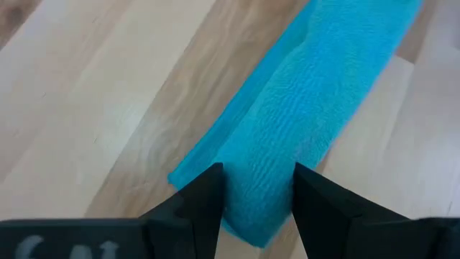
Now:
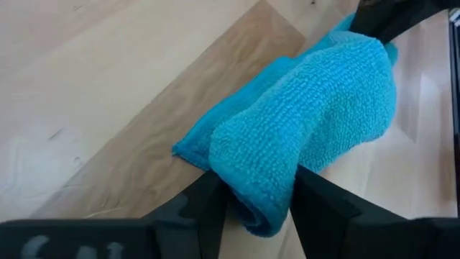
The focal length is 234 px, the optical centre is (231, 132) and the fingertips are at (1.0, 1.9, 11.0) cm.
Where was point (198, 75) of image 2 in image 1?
[191, 61]
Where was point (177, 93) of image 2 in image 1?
[174, 84]
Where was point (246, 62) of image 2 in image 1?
[239, 31]
